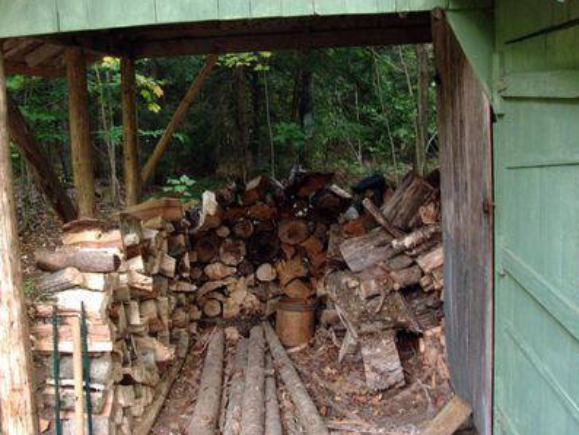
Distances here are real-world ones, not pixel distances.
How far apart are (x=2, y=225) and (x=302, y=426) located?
2.74 metres

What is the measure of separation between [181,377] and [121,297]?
1739 mm

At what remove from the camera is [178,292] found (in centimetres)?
737

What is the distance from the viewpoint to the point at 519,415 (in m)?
3.76

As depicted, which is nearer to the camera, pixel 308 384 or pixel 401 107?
pixel 308 384

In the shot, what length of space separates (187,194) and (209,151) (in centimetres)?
287

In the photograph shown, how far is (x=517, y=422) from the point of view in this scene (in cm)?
382

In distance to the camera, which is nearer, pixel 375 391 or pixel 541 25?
pixel 541 25

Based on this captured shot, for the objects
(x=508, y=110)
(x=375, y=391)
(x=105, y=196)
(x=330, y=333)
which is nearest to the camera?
(x=508, y=110)

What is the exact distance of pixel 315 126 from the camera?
14.4 meters

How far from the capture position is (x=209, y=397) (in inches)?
212

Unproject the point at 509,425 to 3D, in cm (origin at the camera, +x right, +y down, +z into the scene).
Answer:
(136, 128, 397)

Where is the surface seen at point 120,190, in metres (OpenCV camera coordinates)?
(-3.89, -0.62, 14.32)

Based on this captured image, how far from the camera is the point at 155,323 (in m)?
5.90

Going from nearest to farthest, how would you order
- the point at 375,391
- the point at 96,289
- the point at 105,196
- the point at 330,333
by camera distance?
the point at 96,289, the point at 375,391, the point at 330,333, the point at 105,196

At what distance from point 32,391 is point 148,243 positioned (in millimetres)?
2021

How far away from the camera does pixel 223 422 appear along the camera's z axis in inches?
202

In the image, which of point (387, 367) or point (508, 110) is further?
point (387, 367)

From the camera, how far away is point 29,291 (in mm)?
4363

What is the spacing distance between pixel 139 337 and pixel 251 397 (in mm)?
1103

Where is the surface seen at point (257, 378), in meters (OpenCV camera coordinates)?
(-0.30, 1.47, 5.78)

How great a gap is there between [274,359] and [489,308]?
2879mm

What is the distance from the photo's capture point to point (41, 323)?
14.0 feet
